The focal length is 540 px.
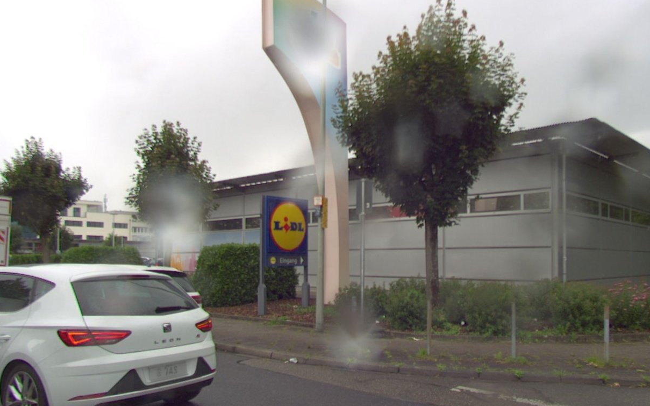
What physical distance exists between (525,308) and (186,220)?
14.0 metres

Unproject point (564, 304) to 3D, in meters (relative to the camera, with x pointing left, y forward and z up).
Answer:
(-4.43, 9.61, -1.81)

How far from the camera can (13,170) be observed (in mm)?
27516

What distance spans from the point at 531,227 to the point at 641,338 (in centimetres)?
714

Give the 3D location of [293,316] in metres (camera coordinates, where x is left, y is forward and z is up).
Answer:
(0.75, 12.94, -2.68)

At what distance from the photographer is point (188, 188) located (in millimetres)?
20011

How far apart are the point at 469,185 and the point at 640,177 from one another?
1299cm

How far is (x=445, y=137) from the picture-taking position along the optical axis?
11.3m

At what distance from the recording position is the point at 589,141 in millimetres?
16000

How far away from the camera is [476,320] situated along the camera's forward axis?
972 cm

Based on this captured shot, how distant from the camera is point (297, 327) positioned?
11718 millimetres

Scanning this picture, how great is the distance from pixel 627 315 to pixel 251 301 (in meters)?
10.0

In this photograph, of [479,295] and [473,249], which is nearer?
[479,295]

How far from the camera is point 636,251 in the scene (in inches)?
830

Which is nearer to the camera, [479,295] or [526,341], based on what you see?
[526,341]

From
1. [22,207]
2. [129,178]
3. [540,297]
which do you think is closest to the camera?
[540,297]

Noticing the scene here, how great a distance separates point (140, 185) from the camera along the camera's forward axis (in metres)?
19.5

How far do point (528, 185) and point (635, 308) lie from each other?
23.3ft

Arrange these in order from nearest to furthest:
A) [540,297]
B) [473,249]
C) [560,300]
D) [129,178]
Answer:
[560,300] < [540,297] < [473,249] < [129,178]

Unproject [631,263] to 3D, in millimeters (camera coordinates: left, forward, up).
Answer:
(-12130, 20505, -2298)

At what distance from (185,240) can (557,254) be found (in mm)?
20258

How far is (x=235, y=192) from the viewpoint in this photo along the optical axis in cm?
2667

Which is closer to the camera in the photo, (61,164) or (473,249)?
(473,249)
